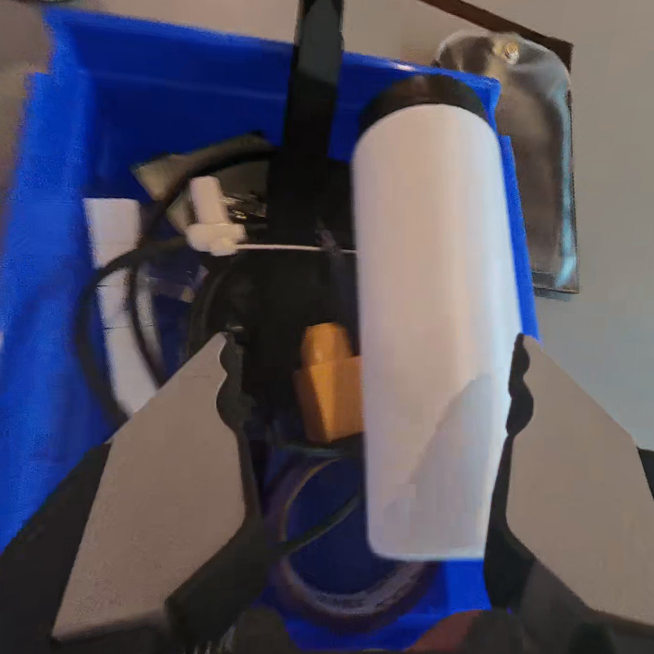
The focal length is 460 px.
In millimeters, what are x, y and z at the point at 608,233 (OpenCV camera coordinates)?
(225, -72, 349)

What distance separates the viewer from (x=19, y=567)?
0.221ft

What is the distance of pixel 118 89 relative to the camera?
25.5cm

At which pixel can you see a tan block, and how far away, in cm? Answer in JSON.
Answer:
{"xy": [332, 385], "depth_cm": 21.4}

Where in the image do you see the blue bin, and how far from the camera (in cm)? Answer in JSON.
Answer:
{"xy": [20, 302], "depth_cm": 18.9}

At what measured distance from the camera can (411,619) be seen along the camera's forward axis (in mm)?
229

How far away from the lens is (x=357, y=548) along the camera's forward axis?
24.7 cm

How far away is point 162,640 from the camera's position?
0.06 m

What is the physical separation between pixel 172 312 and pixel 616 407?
295 mm

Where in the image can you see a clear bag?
[538,161]

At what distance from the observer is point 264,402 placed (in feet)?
0.75

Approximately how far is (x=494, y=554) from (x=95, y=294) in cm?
21.8

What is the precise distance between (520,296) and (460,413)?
0.09 metres

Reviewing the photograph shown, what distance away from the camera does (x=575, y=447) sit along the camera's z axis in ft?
0.27

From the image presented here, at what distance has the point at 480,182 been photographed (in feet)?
0.61

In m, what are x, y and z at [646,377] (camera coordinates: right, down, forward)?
(0.234, 0.039, 0.307)

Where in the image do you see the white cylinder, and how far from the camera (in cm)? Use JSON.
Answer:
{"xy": [432, 302], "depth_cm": 16.5}
